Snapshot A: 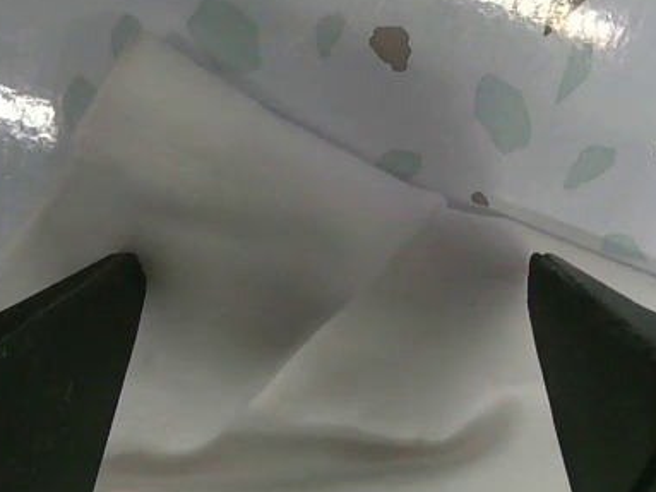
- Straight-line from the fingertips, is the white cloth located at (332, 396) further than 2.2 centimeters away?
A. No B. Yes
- B
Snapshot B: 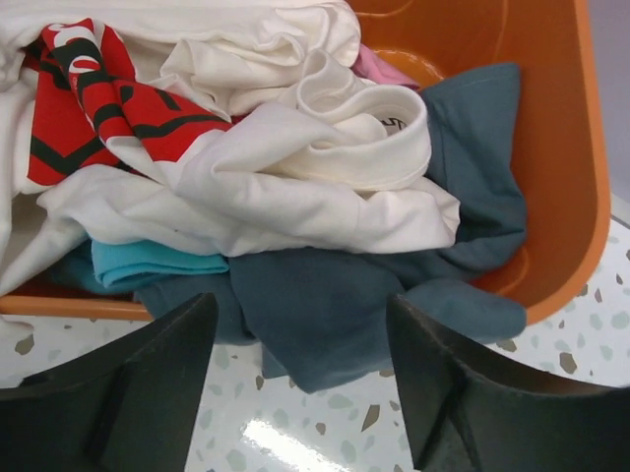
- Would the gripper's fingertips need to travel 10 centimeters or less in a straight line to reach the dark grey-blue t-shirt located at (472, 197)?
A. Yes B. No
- B
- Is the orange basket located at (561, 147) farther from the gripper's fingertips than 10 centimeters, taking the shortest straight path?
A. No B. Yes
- B
